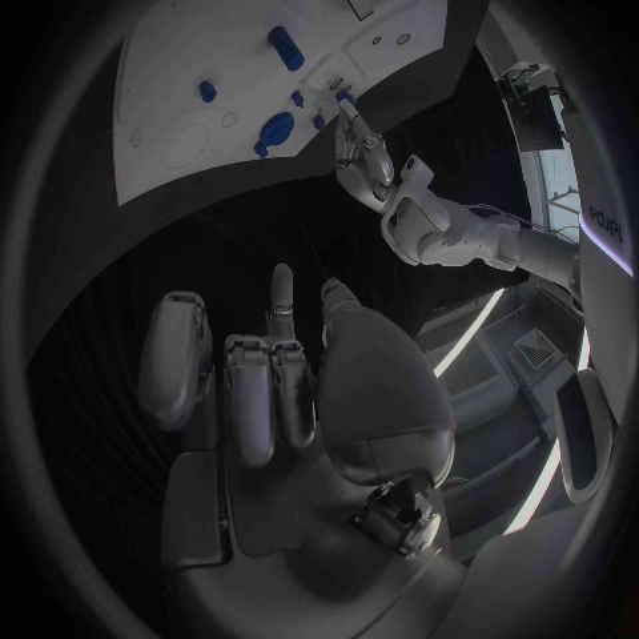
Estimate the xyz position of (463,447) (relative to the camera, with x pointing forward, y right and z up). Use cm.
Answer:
(170.6, 203.2, -142.8)

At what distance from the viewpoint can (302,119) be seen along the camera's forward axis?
24.6cm

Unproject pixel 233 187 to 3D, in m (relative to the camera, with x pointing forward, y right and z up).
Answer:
(0.328, -0.182, 0.233)

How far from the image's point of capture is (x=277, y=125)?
21.1cm

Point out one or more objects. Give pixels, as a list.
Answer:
- board (173, 81)

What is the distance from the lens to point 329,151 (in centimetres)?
47.3

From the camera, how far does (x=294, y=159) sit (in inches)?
15.55

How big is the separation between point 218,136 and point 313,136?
24.9 cm

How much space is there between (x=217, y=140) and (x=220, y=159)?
43 mm

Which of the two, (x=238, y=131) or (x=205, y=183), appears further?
(x=205, y=183)

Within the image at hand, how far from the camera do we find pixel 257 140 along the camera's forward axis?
9.17 inches

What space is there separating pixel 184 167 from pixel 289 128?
0.17 meters

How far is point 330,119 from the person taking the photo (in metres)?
0.29

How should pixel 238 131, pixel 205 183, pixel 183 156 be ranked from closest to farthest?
pixel 183 156, pixel 238 131, pixel 205 183

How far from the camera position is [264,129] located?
0.21 m

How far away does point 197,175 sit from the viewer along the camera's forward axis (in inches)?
8.25

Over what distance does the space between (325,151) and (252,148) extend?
1.001ft
